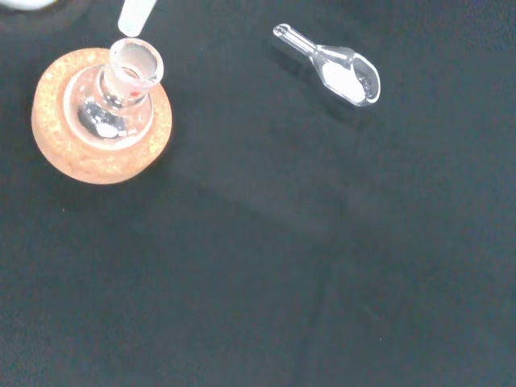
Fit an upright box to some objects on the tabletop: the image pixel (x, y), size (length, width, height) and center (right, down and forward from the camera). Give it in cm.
- clear glass scoop: [348, 74], [10.5, 3.2, 1.9], [6.0, -10.7, 41.5] cm

